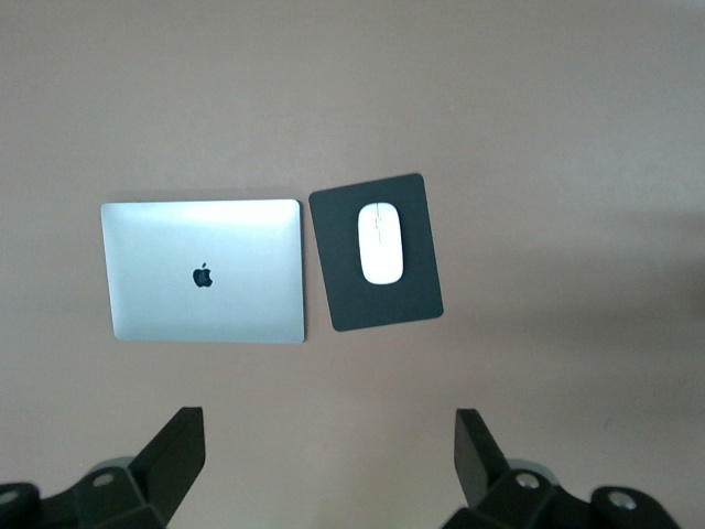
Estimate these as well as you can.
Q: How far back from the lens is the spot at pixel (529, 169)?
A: 578 mm
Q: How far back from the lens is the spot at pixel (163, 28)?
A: 593 mm
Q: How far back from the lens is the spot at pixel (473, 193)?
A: 589 mm
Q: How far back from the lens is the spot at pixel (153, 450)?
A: 119 mm
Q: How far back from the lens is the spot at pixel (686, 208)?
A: 568 mm
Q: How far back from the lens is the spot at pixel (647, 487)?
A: 629 mm
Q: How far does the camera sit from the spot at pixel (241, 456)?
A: 682 mm
